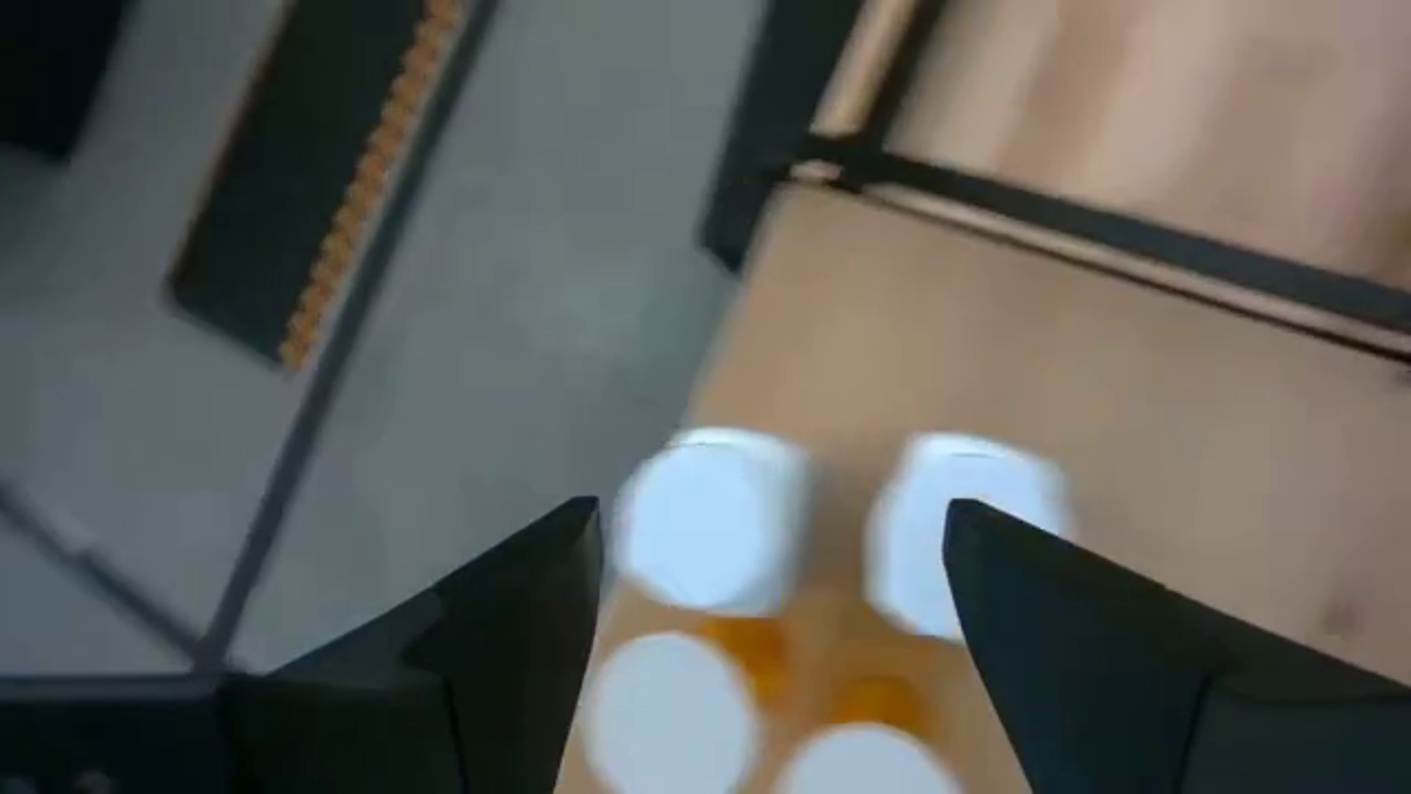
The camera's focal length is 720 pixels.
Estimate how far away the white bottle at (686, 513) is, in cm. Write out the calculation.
True size ~ 4.8 cm
Opposite edges: (617, 501), (804, 535)
Size in pixels = sqrt((804 - 617)**2 + (535 - 501)**2) = 190 px
Distance from the camera = focal length * true size / size in pixels = 720 * 4.8 / 190 = 18.2 cm
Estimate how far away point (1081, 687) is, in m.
0.073
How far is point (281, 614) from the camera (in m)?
1.524
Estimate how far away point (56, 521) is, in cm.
178.0
